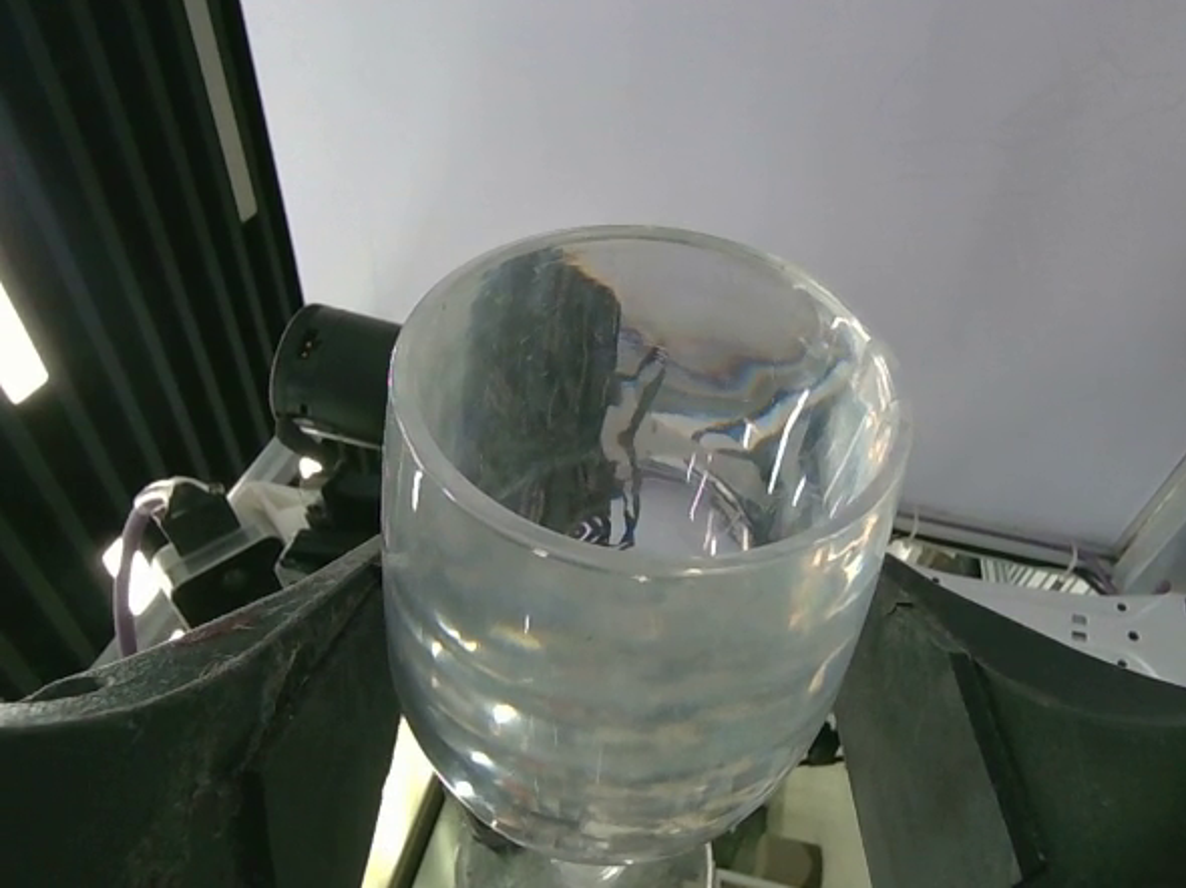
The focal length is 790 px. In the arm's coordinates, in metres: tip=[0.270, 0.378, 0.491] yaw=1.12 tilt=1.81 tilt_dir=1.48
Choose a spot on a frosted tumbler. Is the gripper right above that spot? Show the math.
Frosted tumbler: at (646, 447)
Going straight down, the gripper lands at: (623, 519)
Gap right in the image ≈ 0.012 m
Gap up in the image ≈ -0.010 m, after correcting for the viewing angle (in raw pixels, the point is above the landing spot)
Image right, in the arm's axes = (cos(yaw), sin(yaw)) = (cos(1.12), sin(1.12)) = (0.436, 0.900)
Image up, in the arm's axes = (-sin(yaw), cos(yaw)) = (-0.900, 0.436)
Move = gap right × image right + gap up × image up = 0.012 × (0.436, 0.900) + (-0.010) × (-0.900, 0.436) = (0.014, 0.006) m
Goal = tip + move = (0.270, 0.378) + (0.014, 0.006) = (0.284, 0.384) m
Length of the move = √(0.014² + 0.006²) = 0.015 m
Lined up (within 0.02 m)? 0.015 < 0.02, so yes
